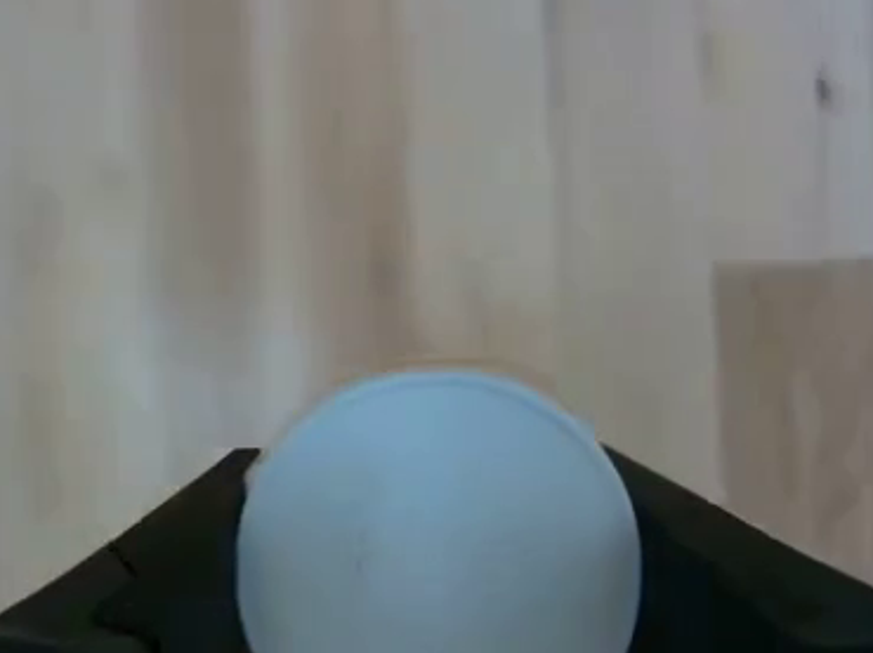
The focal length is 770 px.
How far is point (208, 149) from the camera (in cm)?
24.3
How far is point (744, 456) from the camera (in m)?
0.223
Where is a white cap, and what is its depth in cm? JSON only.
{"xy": [437, 548], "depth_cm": 8.1}
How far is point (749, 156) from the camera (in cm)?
22.3
